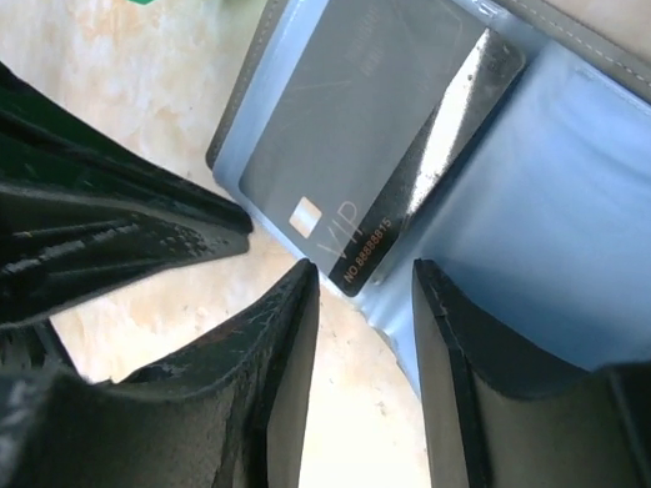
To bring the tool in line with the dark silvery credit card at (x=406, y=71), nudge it right.
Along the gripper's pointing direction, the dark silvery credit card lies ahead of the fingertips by 35 millimeters.
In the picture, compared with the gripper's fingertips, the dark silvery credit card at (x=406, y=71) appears higher.
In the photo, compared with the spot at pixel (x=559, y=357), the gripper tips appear higher.
